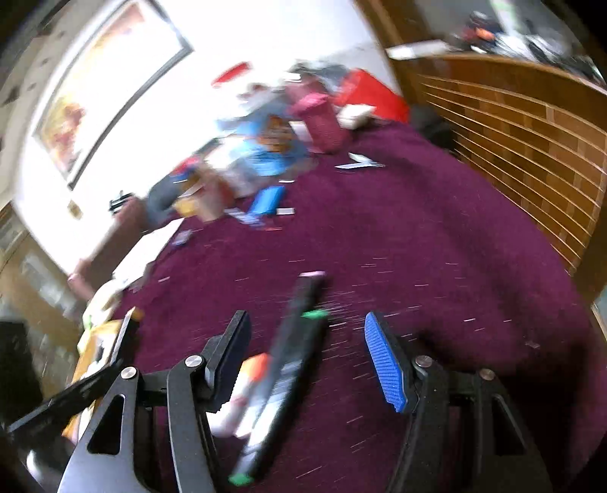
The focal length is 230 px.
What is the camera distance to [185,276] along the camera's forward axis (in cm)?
35.1

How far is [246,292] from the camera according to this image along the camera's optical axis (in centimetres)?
24.8

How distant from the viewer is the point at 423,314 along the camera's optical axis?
0.468 ft

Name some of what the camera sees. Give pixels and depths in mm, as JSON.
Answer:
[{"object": "bottle", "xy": [242, 394], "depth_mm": 151}]

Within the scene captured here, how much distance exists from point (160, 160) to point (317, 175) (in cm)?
178.4

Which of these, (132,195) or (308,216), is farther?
(132,195)

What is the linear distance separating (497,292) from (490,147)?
2.749 ft

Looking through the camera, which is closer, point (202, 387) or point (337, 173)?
point (202, 387)

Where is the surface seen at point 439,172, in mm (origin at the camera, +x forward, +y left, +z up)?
(210, -145, 91)

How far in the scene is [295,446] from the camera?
117 mm

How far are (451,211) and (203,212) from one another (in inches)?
16.43

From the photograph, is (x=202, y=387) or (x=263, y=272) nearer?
(x=202, y=387)

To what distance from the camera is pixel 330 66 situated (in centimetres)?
113.2

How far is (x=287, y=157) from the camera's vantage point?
0.36 m

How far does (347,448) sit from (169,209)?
182.9 centimetres

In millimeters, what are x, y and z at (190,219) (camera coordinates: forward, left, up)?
(544, 294, 95)

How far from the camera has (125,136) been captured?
4.247 feet

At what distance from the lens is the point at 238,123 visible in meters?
0.32
